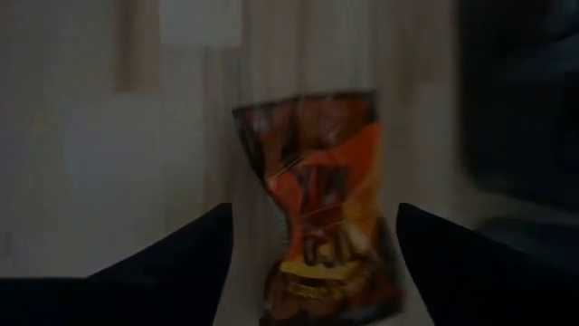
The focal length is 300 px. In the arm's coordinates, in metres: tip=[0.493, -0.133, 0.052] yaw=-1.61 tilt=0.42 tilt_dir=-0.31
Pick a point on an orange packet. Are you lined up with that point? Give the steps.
Orange packet: at (325, 204)
Spot straight below the gripper: (303, 205)
Gap right in the picture ≈ 0.012 m
Gap up in the picture ≈ 0.000 m
Picture right, in the arm's axes = (cos(yaw), sin(yaw)) = (cos(-1.61), sin(-1.61)) = (-0.039, -0.999)
Picture up, in the arm's axes = (-sin(yaw), cos(yaw)) = (0.999, -0.039)
Move = gap right × picture right + gap up × picture up = 0.012 × (-0.039, -0.999) + 0.000 × (0.999, -0.039) = (0.000, -0.012) m
New position = tip + move = (0.493, -0.133) + (0.000, -0.012) = (0.493, -0.145) m
Distance to move = √(0.000² + (-0.012)²) = 0.012 m
Lined up (within 0.02 m)? 0.012 < 0.02, so yes
